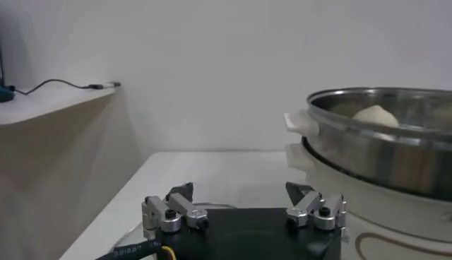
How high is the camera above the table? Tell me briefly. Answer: The camera is 31.0 cm above the table.
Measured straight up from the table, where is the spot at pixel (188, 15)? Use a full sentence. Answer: Measured up from the table, the spot at pixel (188, 15) is at 38.4 cm.
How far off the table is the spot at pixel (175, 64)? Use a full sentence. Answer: Relative to the table, the height of the spot at pixel (175, 64) is 25.8 cm.
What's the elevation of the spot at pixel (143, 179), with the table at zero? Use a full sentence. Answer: Relative to the table, the height of the spot at pixel (143, 179) is 0.0 cm.
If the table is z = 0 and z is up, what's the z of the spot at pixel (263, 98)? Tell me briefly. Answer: The spot at pixel (263, 98) is 16.0 cm above the table.
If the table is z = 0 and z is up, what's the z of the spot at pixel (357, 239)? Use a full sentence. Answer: Measured up from the table, the spot at pixel (357, 239) is at 7.0 cm.
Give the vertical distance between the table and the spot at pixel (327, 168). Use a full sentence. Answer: Relative to the table, the height of the spot at pixel (327, 168) is 14.9 cm.
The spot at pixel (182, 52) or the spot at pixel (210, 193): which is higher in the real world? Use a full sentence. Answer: Of the spot at pixel (182, 52) and the spot at pixel (210, 193), the spot at pixel (182, 52) is higher.
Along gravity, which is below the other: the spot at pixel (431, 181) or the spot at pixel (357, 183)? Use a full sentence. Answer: Of the spot at pixel (431, 181) and the spot at pixel (357, 183), the spot at pixel (357, 183) is lower.
